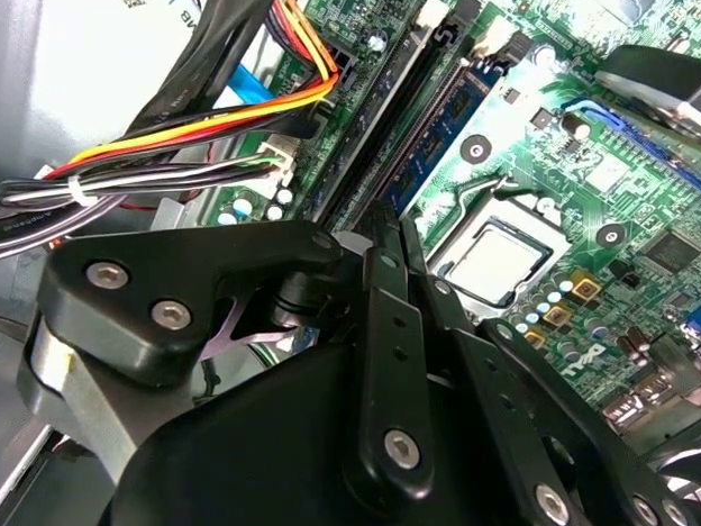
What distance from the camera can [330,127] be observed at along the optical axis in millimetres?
171

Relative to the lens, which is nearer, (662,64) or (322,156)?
(662,64)

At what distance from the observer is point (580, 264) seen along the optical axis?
201 millimetres

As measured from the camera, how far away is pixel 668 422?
216mm

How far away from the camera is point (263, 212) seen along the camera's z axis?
0.186m

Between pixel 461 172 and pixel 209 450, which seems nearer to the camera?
pixel 209 450

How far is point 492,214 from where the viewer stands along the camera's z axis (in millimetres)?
183

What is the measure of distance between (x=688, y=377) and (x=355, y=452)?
0.211m

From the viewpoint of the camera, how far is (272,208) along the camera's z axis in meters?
0.177

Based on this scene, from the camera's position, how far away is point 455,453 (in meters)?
0.078

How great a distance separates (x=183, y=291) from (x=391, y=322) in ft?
0.138

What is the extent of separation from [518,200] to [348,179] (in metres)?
0.070

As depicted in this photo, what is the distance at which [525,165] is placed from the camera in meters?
0.176

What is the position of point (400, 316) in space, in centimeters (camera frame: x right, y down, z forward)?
(1.1, 1.2, 9.9)

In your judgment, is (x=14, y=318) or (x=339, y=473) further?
(x=14, y=318)

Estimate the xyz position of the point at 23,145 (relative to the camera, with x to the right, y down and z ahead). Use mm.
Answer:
(-147, -53, 198)

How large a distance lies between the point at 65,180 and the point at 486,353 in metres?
0.121

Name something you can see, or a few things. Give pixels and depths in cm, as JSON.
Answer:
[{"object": "ram", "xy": [440, 133], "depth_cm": 16.7}, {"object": "motherboard", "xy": [624, 188], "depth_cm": 18.1}]
